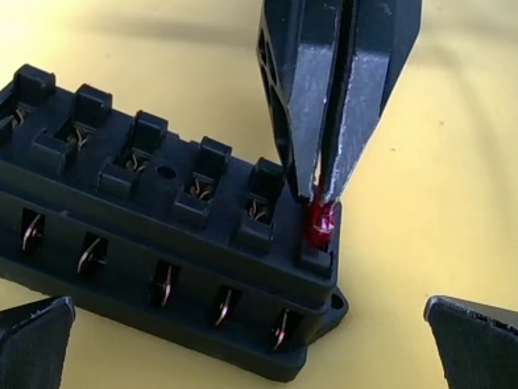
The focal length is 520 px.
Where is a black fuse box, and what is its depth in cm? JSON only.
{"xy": [78, 199], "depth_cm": 11.9}
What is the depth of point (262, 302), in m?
0.119
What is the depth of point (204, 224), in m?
0.116
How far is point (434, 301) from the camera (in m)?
0.097
